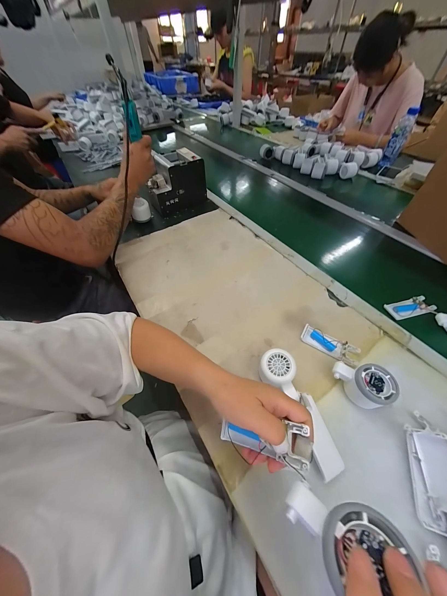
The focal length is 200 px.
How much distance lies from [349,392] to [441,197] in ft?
1.99

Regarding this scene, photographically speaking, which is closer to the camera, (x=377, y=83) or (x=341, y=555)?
(x=341, y=555)

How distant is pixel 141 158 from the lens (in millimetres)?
587

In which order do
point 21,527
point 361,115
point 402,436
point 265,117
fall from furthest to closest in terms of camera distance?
point 265,117
point 361,115
point 402,436
point 21,527

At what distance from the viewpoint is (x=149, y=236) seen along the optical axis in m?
0.64

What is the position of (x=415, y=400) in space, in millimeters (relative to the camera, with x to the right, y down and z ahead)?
(325, 174, 345)

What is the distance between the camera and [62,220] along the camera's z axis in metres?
0.44

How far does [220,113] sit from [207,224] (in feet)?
4.58

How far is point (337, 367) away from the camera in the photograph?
0.34 meters

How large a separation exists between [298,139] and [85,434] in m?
1.64

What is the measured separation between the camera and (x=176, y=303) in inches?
18.85

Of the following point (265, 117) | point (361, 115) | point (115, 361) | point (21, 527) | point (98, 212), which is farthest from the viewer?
point (265, 117)

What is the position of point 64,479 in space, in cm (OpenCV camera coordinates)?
(-12.9, 14.8, 16.6)

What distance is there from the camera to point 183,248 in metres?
0.61

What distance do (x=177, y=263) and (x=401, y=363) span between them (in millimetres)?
546

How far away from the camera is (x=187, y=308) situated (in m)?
0.47

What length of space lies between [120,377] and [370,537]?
283 millimetres

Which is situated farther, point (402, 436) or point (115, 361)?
point (402, 436)

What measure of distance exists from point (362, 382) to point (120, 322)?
382 millimetres

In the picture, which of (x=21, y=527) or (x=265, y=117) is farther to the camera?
(x=265, y=117)

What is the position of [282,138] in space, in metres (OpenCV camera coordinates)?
(0.386, -1.040, 1.329)

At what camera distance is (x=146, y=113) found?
1458mm

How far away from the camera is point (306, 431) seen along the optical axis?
20.5 cm
